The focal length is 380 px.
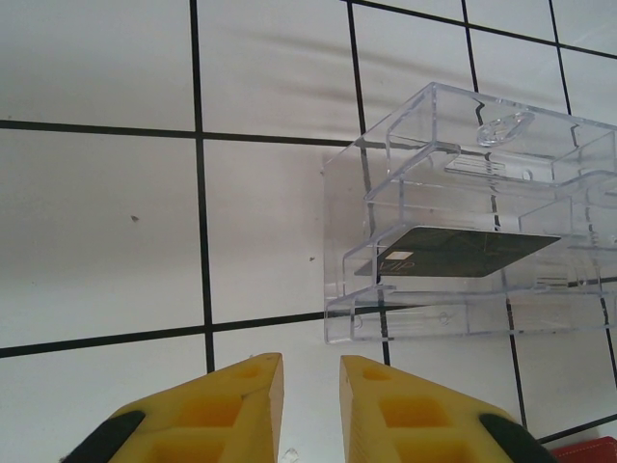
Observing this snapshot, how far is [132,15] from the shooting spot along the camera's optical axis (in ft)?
0.65

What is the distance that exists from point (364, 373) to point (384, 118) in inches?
7.94

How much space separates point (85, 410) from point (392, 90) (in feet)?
0.81

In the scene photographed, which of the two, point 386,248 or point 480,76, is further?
point 480,76

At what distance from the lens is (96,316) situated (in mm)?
172

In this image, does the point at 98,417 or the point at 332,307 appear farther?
the point at 332,307

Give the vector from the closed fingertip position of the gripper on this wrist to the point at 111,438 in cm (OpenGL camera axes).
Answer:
(-3.1, 0.3, 3.7)

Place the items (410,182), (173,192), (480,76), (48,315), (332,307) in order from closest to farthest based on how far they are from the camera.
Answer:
(48,315) → (173,192) → (332,307) → (410,182) → (480,76)

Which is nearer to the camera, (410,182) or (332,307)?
(332,307)

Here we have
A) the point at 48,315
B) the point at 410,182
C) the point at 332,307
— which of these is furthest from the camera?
the point at 410,182

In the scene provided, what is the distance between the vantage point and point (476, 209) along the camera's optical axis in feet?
0.86

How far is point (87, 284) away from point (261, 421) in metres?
0.14

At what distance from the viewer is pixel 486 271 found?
0.21 metres

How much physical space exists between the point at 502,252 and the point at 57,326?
0.689 ft

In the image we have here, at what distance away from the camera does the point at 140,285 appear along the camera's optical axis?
18.0cm

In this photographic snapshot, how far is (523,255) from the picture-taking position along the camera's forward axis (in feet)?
0.64

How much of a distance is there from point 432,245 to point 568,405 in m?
0.20

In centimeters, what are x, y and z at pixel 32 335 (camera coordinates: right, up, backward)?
(-11.8, -4.4, -16.2)

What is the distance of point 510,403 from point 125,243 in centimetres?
25.4

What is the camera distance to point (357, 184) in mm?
231

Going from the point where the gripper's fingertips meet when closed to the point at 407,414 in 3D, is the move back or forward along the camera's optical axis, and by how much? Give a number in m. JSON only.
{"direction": "back", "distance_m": 0.024}

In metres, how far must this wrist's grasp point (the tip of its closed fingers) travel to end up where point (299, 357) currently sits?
0.11

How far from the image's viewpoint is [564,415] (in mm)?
264

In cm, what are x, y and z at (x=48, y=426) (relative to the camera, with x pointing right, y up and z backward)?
(-10.9, -8.2, -16.0)

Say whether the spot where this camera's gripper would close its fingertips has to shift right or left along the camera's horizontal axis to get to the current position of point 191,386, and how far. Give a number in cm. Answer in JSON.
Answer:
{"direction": "left", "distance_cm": 2.3}

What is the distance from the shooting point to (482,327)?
0.817 ft

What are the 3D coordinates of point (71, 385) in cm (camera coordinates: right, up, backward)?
(-10.3, -6.6, -16.5)
